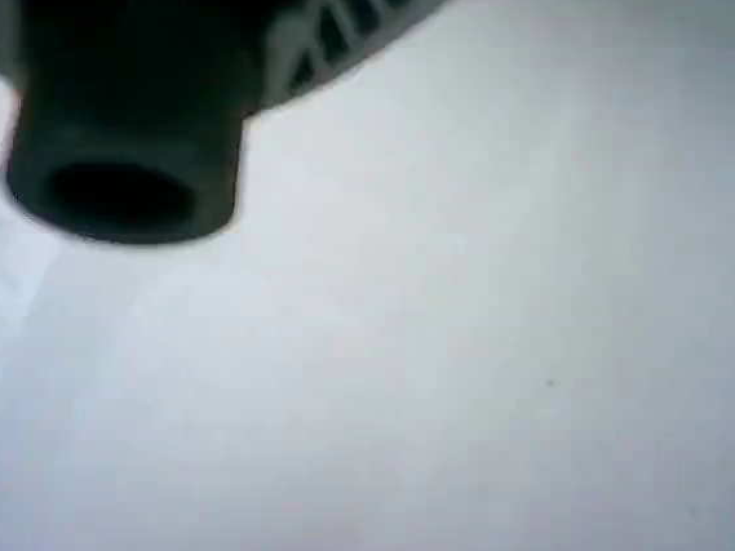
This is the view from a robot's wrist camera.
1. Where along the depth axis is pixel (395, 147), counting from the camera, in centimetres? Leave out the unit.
22.9
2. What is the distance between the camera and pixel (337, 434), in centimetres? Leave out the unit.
24.5
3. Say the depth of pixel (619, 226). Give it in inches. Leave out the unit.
9.5
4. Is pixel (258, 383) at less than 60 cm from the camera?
yes
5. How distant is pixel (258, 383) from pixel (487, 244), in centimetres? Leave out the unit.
10.9
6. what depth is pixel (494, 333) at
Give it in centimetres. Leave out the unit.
24.4
